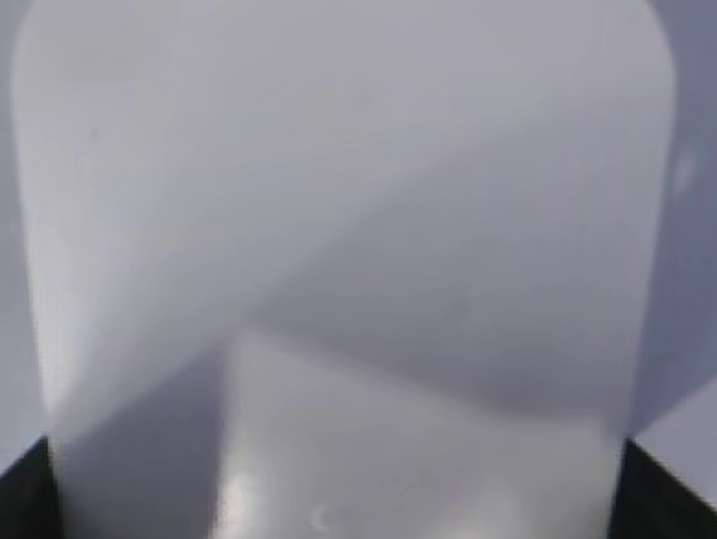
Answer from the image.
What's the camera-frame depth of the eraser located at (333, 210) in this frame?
Approximately 0.094 meters
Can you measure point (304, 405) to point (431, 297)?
Approximately 0.019 meters
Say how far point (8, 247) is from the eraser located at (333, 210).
Approximately 0.053 meters
